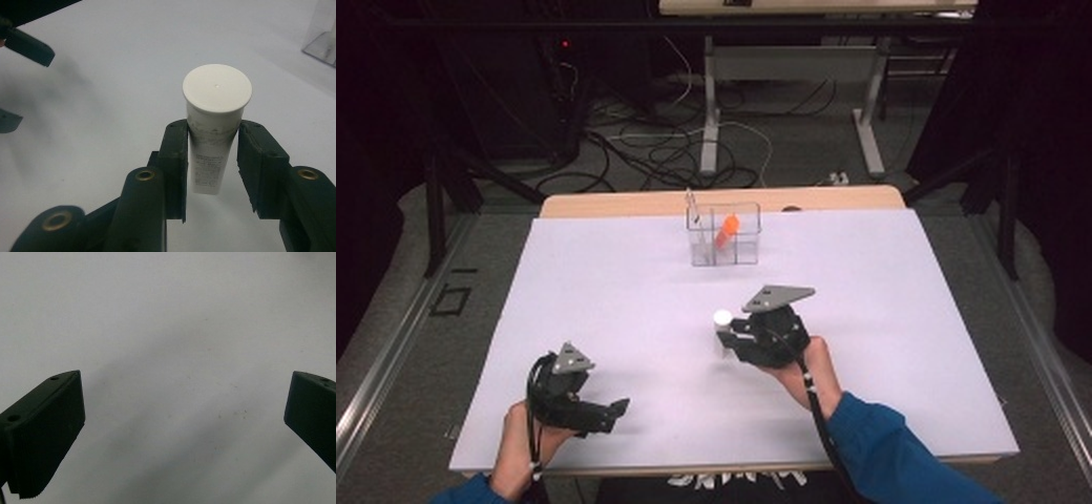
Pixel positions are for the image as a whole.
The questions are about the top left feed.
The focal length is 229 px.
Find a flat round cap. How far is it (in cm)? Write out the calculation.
Position in the image: (216, 87)
Edges: (183, 88), (251, 88)
Apparent size = 251 - 183 = 68 px
Physical size: about 2.5 cm
Depth = focal length * physical size / apparent size = 229 * 2.5 / 68 = 8.4 cm
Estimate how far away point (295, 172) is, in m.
0.070
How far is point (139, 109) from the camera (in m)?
0.239
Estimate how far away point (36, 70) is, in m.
0.290
